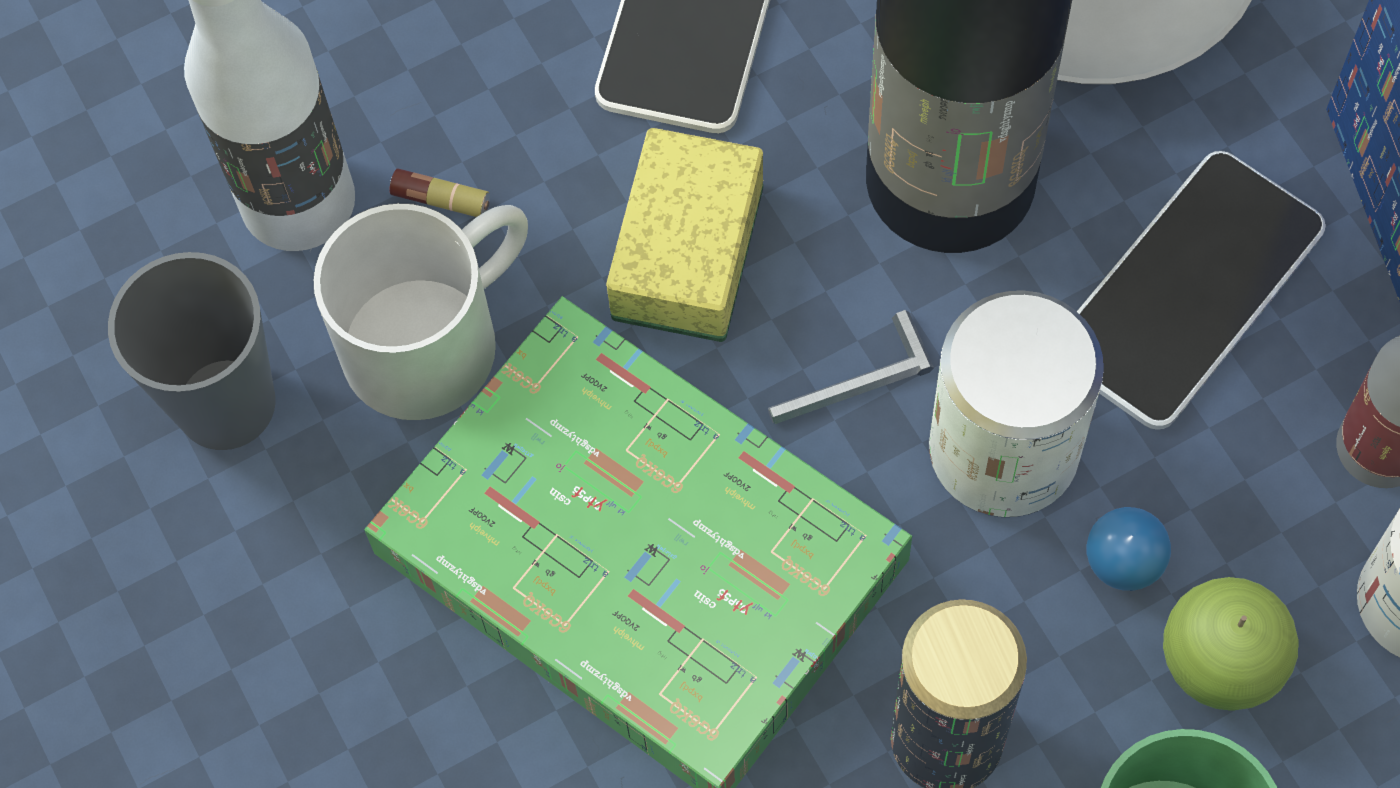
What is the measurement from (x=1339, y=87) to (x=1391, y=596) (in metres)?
0.283

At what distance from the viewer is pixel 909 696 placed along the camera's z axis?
3.678 ft

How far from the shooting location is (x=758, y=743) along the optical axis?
1210 millimetres

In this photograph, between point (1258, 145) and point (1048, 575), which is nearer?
point (1048, 575)

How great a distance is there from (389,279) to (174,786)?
0.274 meters

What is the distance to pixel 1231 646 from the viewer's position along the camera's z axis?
1.190 meters

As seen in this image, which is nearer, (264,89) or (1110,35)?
(264,89)

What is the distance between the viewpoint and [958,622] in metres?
1.116

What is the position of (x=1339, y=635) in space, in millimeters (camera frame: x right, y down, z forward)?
(305, 115, 1248)

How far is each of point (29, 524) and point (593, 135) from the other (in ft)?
1.143

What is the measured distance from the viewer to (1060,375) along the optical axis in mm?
1186

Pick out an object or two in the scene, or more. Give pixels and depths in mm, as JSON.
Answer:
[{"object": "battery", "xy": [439, 193], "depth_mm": 1339}, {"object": "can", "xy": [956, 694], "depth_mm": 1104}]

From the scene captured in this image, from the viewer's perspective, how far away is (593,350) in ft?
4.193

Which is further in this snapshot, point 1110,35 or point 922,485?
point 1110,35

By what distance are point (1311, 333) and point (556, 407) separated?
0.380m

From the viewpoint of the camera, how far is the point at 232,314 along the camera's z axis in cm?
127.2

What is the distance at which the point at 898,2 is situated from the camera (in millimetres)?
1147

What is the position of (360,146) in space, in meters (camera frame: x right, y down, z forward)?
(-0.178, -0.129, 1.367)
